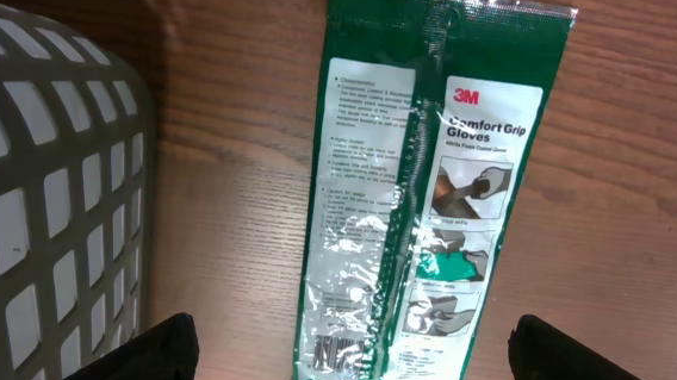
forward gap from the jaw tips along the approach axis to the packet at (441, 57)	6.6 in
horizontal and vertical end effector correction for the packet at (441, 57)	right: 2.1 in, up: 1.9 in
